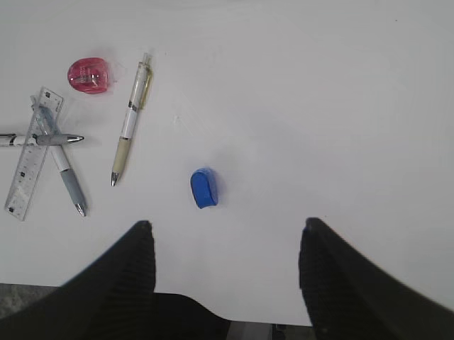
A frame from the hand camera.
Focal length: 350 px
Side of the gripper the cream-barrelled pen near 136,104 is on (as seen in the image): left
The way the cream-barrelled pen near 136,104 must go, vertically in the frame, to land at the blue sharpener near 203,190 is down.
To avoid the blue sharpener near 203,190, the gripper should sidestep right.
